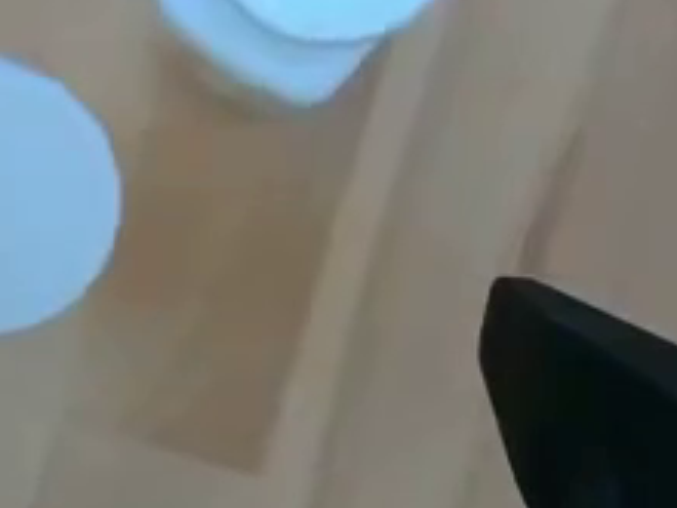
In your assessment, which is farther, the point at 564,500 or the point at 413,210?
the point at 413,210

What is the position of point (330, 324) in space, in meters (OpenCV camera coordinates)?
(-0.003, 0.016, 0.233)

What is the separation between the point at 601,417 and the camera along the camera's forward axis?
9.2 cm

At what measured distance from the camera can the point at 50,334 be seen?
222 mm

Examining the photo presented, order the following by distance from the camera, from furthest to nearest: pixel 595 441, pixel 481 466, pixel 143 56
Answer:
pixel 481 466 > pixel 143 56 > pixel 595 441

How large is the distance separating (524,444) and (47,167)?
3.35 inches

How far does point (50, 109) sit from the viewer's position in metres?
0.152

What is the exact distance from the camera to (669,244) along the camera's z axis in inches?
9.67

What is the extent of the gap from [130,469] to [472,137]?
0.108 metres

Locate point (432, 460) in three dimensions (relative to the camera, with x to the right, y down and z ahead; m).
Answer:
(0.019, 0.046, 0.241)

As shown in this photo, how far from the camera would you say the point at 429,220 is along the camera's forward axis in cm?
23.5

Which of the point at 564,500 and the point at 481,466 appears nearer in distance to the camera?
the point at 564,500

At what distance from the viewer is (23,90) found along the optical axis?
0.150 m

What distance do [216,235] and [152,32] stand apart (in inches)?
1.90

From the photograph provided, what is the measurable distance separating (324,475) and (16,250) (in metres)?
0.108

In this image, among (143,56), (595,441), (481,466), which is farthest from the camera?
(481,466)

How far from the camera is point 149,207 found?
223 mm

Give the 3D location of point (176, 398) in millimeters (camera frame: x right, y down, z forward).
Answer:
(-37, 33, 229)

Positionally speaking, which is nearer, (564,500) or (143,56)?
(564,500)

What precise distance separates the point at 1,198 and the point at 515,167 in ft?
0.414

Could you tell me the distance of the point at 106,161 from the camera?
0.155 m

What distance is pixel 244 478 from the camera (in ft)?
0.766

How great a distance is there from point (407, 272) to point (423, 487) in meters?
0.049
